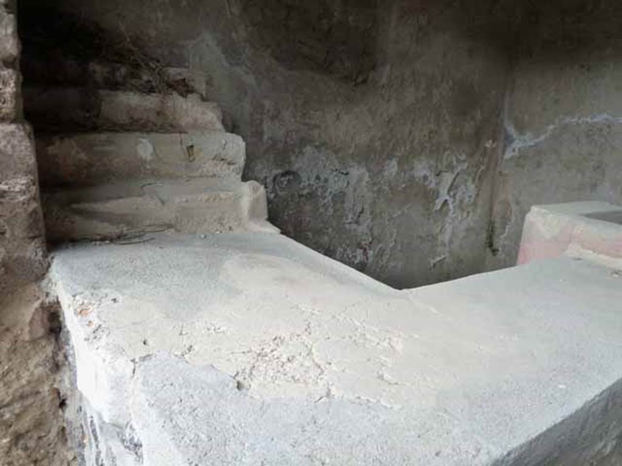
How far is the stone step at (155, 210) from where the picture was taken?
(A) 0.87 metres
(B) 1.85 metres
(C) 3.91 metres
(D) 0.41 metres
B

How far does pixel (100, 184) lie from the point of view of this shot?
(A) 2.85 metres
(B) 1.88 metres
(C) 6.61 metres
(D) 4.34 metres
B

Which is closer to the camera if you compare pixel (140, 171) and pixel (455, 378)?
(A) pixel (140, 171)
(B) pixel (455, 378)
B

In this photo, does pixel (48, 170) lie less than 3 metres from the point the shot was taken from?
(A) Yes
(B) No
A

